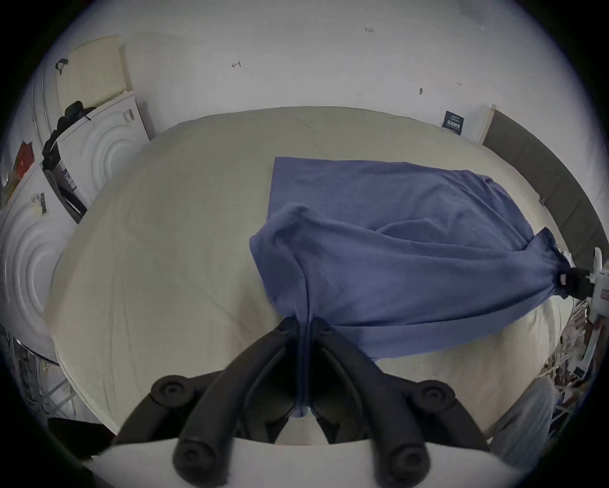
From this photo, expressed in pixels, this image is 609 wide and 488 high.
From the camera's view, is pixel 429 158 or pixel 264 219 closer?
pixel 264 219

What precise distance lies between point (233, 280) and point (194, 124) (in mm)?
938

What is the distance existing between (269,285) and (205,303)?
0.250 feet

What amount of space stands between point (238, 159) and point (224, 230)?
205 mm

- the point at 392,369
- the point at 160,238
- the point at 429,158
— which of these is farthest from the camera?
the point at 429,158

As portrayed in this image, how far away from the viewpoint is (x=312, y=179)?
0.271 m

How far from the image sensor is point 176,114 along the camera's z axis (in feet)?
2.290

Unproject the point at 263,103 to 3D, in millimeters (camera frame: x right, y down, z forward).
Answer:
(-220, -744, 740)

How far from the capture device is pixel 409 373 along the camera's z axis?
0.134 metres

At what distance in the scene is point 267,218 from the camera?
231 mm

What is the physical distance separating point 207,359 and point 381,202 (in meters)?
0.286

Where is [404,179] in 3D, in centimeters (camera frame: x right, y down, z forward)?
(17.5, -11.5, 27.3)

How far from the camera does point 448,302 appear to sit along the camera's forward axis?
15.6 cm

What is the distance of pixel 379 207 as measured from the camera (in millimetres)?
235

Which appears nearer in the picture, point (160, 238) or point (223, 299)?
point (223, 299)

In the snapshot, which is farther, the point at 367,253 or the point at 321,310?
the point at 367,253

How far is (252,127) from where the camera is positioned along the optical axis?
0.493m

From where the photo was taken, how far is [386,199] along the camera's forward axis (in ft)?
0.798

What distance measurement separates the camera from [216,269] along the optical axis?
19.1 centimetres

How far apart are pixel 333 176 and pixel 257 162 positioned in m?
0.162

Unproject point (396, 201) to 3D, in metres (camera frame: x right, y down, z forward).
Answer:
(0.136, -0.064, 0.241)

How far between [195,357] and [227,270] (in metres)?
0.101

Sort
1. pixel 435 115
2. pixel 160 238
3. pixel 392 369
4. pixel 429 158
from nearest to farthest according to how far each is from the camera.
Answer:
1. pixel 392 369
2. pixel 160 238
3. pixel 429 158
4. pixel 435 115
